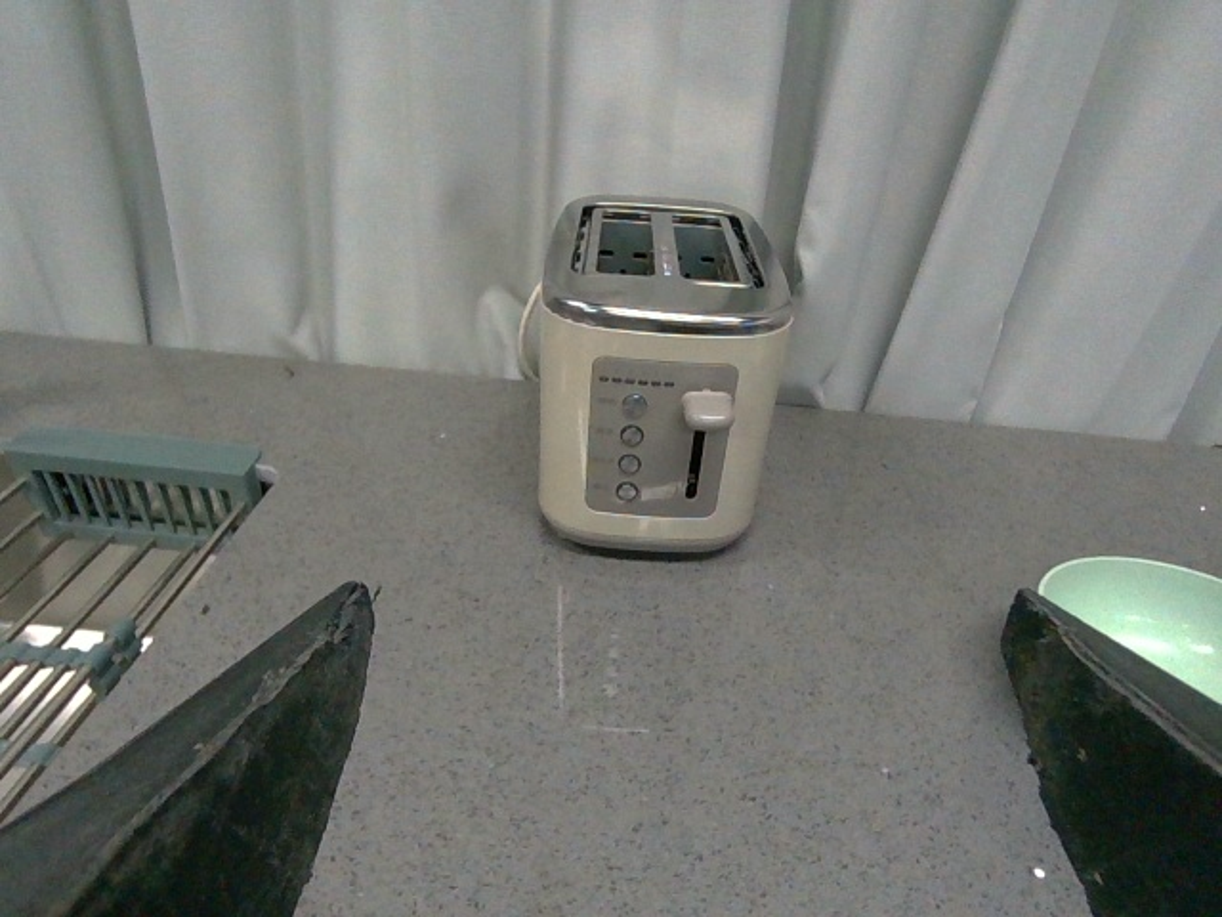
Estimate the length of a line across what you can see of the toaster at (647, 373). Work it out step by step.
Actual size ≈ 14.2 cm
Endpoints: (539, 369), (778, 380)
Size in the image = √((778 - 539)² + (380 - 369)²) = 239 px
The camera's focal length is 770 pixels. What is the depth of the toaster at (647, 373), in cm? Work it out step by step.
Depth = focal length · actual size / size in the image = 770 · 14.2 / 239 = 45.7 cm
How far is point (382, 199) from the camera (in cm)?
66.6
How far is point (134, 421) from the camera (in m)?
0.65
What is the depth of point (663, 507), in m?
0.49
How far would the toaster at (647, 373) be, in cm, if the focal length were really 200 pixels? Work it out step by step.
Depth = focal length · actual size / size in the image = 200 · 14.2 / 239 = 11.9 cm
